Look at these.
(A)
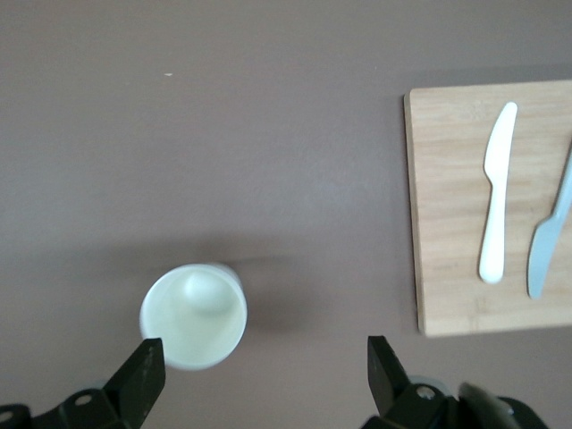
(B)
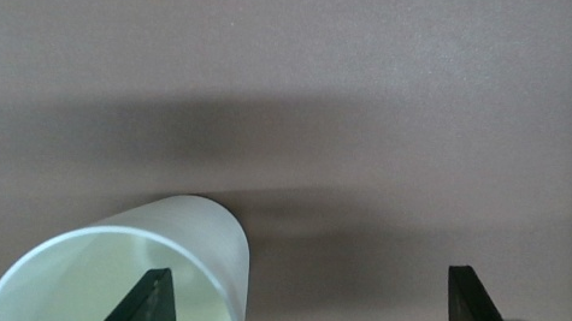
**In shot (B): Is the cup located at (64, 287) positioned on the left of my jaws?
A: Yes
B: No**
A

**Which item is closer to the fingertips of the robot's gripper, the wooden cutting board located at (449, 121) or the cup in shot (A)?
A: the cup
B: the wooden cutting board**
A

